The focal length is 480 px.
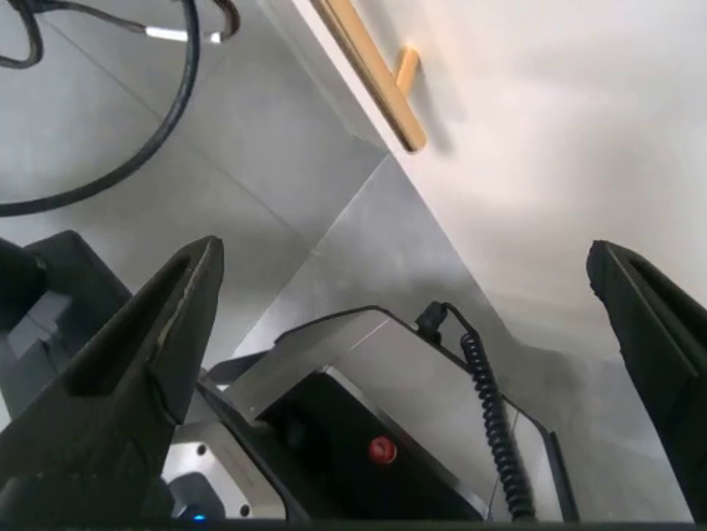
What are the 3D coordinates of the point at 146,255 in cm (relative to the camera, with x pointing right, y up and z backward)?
(-32.5, 1.5, -76.8)

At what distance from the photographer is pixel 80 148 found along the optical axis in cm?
64.1

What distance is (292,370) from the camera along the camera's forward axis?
24.19 inches

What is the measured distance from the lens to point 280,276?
966mm

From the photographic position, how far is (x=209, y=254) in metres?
0.128

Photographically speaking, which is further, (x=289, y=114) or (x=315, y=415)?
(x=289, y=114)

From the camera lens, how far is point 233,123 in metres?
0.757

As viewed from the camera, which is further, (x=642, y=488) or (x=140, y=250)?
(x=140, y=250)

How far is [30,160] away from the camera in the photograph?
0.612 meters

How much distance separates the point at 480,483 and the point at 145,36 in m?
0.664

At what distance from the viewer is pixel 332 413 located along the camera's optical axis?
564mm

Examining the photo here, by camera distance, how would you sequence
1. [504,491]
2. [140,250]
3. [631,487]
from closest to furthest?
1. [504,491]
2. [631,487]
3. [140,250]

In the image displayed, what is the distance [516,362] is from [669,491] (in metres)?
0.238

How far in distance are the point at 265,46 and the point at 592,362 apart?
25.86 inches

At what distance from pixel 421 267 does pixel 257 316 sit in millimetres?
353

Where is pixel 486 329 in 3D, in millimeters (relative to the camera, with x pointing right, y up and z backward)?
(210, -101, -751)

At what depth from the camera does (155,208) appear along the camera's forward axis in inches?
29.23

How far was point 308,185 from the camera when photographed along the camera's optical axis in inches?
35.49

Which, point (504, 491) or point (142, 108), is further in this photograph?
point (142, 108)

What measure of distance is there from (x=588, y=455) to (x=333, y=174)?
2.059 ft

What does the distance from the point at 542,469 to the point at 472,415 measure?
0.295ft

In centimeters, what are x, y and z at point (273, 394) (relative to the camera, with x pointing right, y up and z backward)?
(-10.0, -16.2, -60.8)

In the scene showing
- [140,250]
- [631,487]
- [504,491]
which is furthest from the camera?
[140,250]
